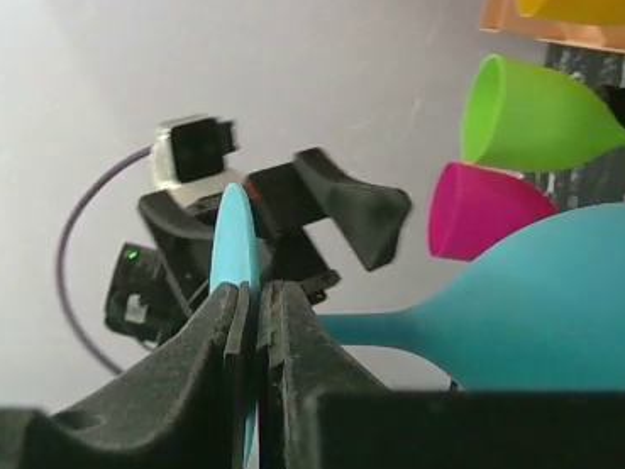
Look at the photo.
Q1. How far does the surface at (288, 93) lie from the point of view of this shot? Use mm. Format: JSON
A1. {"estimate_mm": 854}

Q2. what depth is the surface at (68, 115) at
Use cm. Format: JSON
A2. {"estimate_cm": 83.9}

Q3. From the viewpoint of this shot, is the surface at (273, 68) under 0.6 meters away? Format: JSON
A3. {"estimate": false}

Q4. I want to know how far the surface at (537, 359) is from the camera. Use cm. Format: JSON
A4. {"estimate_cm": 17.0}

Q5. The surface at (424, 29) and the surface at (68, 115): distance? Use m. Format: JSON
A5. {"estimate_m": 0.467}

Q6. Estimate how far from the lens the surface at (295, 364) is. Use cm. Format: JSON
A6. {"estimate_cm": 9.2}

